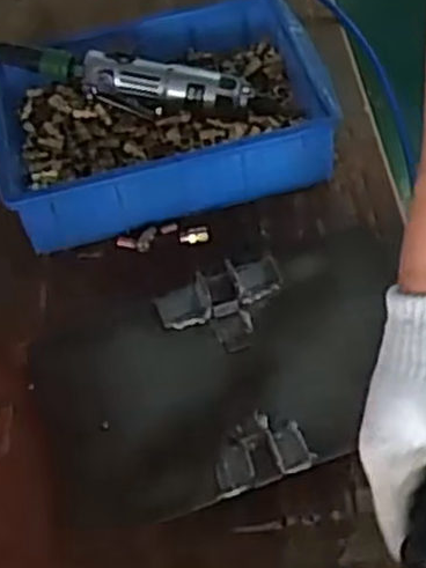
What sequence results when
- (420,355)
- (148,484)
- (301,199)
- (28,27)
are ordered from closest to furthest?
(420,355), (148,484), (301,199), (28,27)

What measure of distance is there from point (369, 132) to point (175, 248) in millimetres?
219

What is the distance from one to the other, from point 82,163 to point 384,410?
0.438m

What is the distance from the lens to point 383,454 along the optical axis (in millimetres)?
437

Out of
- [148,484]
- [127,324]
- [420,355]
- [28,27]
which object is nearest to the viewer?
[420,355]

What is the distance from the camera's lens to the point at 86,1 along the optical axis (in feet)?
3.255

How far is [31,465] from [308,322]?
0.740 ft

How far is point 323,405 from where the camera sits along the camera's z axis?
2.047 ft

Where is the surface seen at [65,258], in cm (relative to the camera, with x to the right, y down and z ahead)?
(-12.6, -2.3, 74.0)

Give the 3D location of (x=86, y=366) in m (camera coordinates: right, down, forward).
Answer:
(-0.097, 0.061, 0.672)

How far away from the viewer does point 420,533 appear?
42.3 centimetres

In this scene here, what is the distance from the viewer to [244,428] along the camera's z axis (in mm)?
615

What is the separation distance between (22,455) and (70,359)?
0.077 metres

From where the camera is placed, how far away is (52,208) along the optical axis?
690 mm

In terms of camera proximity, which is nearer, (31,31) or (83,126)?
(83,126)

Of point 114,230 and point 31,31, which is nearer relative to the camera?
point 114,230

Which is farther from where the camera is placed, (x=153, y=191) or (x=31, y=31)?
(x=31, y=31)

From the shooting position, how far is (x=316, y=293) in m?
0.666

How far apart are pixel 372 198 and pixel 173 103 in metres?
0.201

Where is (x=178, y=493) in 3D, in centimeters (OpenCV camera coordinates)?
(-2.3, 14.0, 60.3)

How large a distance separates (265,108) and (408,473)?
1.374ft

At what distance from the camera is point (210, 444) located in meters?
0.625

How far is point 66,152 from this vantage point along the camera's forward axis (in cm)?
78.1
